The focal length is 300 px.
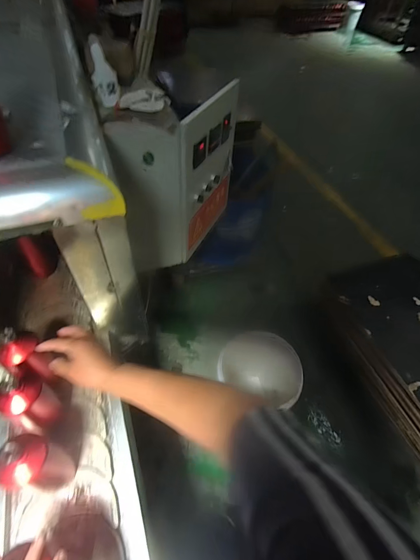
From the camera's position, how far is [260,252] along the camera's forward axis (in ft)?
5.64

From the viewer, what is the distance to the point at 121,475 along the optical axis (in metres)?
0.60

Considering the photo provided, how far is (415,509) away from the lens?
3.823 ft

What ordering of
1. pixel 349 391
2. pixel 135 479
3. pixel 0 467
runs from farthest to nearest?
1. pixel 349 391
2. pixel 135 479
3. pixel 0 467

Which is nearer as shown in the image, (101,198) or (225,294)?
(101,198)

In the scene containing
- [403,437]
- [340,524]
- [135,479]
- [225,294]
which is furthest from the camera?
[225,294]

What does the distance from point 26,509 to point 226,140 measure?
43.59 inches

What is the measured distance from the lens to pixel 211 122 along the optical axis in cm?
85.3

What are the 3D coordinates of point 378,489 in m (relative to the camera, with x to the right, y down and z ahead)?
(0.713, 0.884, 1.252)

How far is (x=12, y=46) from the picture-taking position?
0.86 metres

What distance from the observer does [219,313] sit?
1.76 m

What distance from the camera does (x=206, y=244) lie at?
1.73 metres

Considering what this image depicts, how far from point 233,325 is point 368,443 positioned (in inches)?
33.25

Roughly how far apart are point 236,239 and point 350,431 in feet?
3.68

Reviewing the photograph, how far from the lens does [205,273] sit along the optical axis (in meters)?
1.77

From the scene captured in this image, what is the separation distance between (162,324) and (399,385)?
3.842 feet

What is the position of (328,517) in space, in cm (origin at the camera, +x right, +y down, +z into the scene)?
(6.5, 13.1, 16.3)

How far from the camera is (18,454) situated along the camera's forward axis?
1.507 feet

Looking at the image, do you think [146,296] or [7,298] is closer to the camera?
[7,298]

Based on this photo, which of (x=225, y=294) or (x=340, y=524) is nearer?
(x=340, y=524)

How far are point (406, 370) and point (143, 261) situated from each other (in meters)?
1.15

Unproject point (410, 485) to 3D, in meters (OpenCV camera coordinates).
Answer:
(0.807, 0.826, 1.193)

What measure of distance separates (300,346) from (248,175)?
95.6cm
